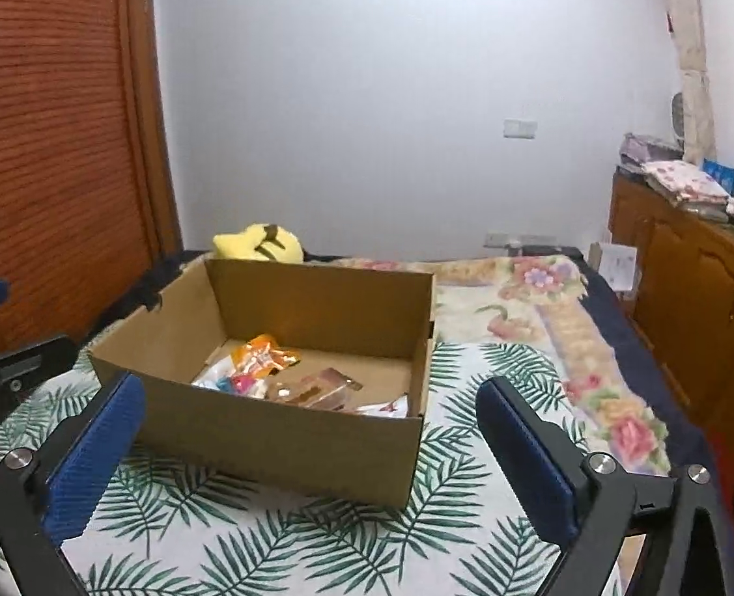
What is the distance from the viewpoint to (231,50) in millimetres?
1753

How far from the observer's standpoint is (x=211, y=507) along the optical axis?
312 mm

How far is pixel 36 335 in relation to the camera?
0.732 metres

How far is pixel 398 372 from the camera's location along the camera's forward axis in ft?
1.627

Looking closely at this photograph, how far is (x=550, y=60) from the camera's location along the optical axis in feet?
5.357

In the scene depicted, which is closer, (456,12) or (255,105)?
(456,12)

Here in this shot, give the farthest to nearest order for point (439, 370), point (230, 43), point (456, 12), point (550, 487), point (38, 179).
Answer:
point (230, 43) > point (456, 12) > point (38, 179) > point (439, 370) > point (550, 487)

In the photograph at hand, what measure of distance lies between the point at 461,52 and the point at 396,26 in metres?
0.346

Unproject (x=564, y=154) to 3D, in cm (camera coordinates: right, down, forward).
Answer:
(108.5, -72.7, 186.2)

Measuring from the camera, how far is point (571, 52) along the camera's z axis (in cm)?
159.1

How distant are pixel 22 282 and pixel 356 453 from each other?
89.1cm

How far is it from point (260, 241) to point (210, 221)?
4.280ft

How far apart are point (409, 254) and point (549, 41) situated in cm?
141.6

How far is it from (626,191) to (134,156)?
87.86 inches

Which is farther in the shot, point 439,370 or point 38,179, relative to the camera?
point 38,179

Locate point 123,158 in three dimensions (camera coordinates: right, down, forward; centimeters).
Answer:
(-74.5, -42.5, 101.6)

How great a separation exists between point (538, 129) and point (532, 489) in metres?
2.137

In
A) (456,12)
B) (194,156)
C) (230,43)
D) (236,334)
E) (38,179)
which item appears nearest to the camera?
(236,334)

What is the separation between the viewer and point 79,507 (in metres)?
0.064

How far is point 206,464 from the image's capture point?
1.140 ft

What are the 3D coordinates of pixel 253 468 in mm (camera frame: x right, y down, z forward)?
(-97, 157, 330)

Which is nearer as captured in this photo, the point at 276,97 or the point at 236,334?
the point at 236,334

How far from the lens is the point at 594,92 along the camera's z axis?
167.3 cm
